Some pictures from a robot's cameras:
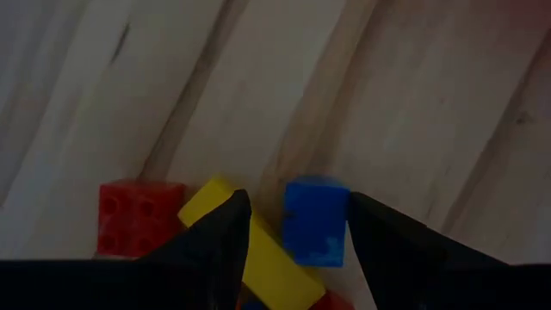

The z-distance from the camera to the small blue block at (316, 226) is 11 cm.
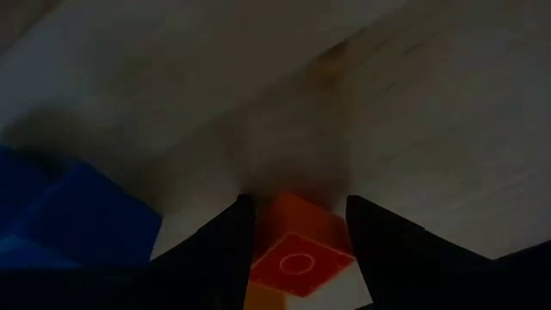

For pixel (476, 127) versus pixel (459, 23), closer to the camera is pixel (459, 23).
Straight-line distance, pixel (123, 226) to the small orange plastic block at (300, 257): 6 cm.
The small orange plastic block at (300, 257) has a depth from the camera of 10 cm.
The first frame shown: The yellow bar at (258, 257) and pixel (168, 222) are 4 cm apart.
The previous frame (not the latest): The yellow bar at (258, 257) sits 12 cm from the camera.
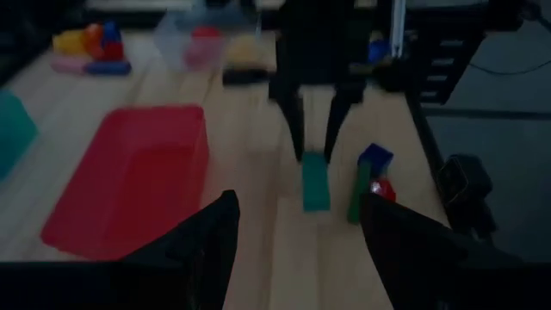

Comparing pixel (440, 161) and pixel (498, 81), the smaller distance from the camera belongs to pixel (440, 161).
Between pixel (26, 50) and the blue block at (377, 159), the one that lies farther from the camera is pixel (26, 50).
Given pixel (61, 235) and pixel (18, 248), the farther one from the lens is pixel (18, 248).
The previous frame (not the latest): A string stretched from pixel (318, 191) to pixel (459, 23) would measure 7 cm.
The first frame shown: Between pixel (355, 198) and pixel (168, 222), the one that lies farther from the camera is pixel (168, 222).
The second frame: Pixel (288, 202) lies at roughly 10 cm from the camera.
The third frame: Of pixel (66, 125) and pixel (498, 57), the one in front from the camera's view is pixel (66, 125).
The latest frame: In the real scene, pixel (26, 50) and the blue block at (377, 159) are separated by 71 cm, point to point.
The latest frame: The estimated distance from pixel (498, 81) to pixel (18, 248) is 239 cm.
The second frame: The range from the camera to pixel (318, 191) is 11 cm.
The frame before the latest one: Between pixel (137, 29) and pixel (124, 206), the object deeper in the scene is pixel (124, 206).
